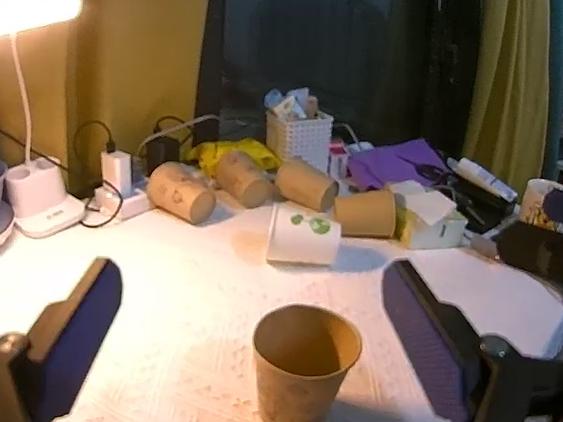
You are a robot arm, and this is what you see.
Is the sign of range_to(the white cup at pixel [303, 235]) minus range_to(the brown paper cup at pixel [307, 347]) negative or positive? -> Positive
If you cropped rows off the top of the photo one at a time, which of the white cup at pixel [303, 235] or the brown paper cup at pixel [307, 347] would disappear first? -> The white cup
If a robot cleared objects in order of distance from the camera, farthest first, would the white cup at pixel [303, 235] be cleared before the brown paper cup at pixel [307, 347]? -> Yes
